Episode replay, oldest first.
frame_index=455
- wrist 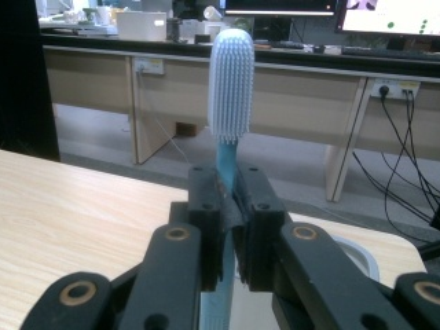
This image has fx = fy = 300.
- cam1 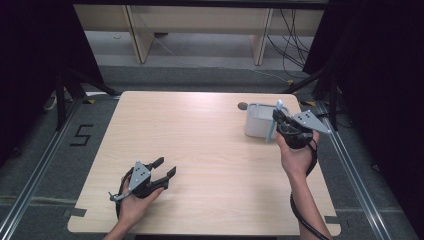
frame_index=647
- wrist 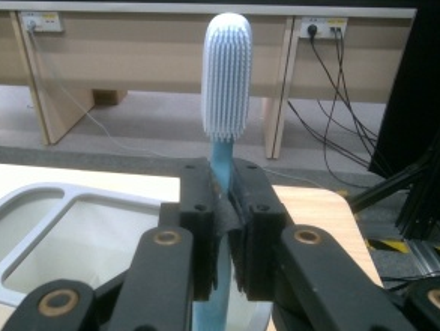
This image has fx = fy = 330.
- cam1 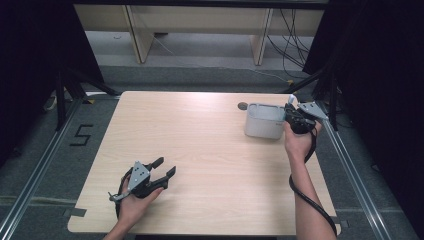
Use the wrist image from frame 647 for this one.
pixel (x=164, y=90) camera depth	62.1 inches
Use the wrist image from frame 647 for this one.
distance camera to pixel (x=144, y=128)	76.2 inches
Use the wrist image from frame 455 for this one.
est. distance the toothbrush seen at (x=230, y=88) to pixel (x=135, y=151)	74.0 inches
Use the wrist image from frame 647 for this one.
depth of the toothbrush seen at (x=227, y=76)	3.3 inches
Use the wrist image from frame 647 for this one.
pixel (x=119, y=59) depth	58.5 inches
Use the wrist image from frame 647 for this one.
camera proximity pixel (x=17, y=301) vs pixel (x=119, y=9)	pixel (x=17, y=301)
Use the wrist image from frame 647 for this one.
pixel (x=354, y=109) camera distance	77.6 inches
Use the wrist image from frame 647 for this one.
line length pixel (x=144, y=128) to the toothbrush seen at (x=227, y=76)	75.5 inches
